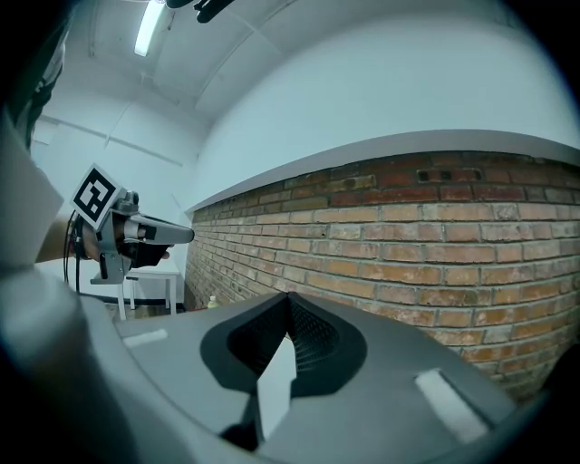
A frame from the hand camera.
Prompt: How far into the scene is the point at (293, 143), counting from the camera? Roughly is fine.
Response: 47 cm.

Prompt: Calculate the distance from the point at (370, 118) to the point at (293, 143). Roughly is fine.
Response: 28 cm.

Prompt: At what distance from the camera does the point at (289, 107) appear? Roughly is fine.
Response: 55 cm.

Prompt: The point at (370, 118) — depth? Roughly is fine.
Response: 30 cm.

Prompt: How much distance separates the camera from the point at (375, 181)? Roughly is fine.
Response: 40 cm.

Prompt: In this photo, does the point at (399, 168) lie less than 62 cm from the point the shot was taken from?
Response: Yes.

